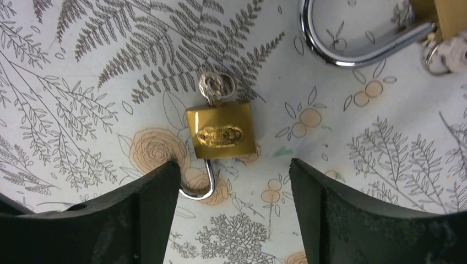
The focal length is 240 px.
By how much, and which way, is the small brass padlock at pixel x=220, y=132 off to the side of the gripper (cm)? 0.8 cm left
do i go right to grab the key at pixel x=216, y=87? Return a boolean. false
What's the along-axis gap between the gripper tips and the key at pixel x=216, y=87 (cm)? roughly 2.6 cm
